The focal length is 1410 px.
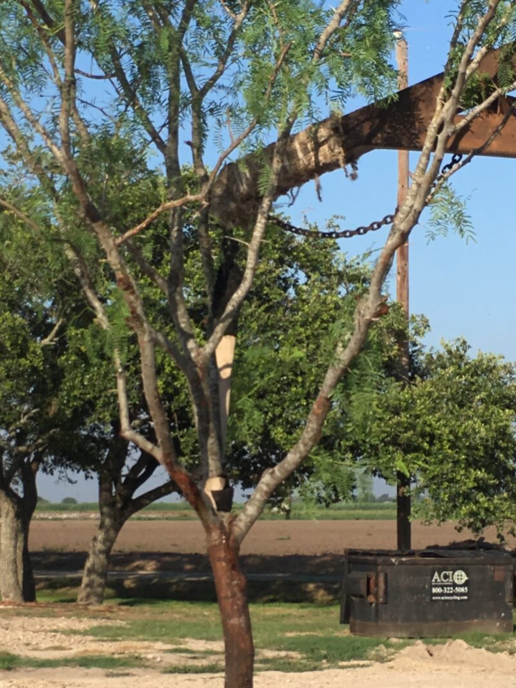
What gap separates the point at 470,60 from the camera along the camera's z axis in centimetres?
573

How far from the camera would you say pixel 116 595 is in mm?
30782

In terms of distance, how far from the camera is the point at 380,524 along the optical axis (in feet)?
261

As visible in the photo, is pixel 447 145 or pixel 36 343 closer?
pixel 447 145

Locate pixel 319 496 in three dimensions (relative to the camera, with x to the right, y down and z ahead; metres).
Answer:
(1.13, 2.84, 26.19)

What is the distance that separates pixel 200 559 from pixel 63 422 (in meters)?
18.8

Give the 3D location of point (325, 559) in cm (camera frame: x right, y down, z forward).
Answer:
(197, 635, 4163)

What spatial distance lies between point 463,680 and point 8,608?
1281 centimetres

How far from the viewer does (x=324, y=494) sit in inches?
1037

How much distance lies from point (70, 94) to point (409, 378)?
22.3 m

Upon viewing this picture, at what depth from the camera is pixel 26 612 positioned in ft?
83.1

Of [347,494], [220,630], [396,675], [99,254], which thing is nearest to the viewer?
[99,254]

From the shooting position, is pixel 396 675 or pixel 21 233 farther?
pixel 396 675

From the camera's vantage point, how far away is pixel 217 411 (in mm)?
5438

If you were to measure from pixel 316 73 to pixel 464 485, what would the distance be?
20217 millimetres

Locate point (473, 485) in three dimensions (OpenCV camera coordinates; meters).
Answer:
(3.85, 2.54, 25.27)

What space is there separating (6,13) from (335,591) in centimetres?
2629

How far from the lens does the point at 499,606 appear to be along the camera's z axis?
19955 mm

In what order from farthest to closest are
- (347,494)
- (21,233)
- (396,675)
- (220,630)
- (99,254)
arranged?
(220,630), (396,675), (347,494), (21,233), (99,254)

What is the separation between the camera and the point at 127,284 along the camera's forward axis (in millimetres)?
5051

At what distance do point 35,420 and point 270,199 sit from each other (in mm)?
20163

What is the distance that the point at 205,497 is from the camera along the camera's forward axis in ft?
16.8
